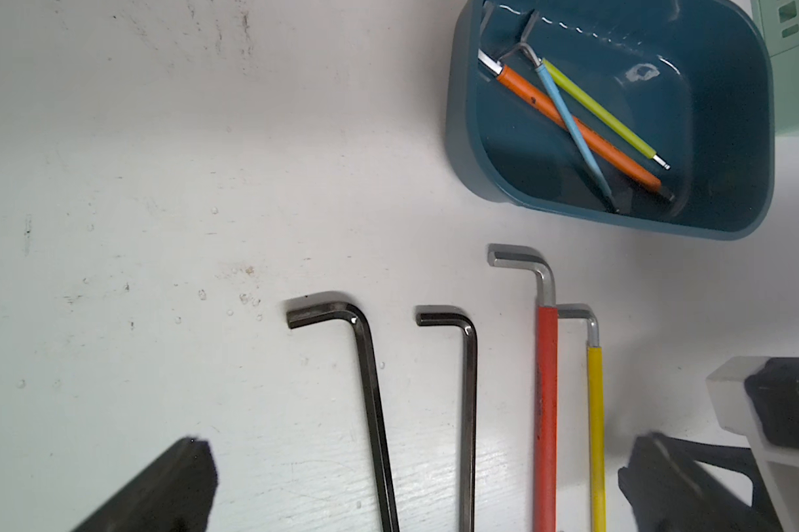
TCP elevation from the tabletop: 186mm
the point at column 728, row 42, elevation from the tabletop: 52mm
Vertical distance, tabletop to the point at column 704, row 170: 20mm
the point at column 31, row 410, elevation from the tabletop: 0mm
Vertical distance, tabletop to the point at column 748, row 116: 52mm
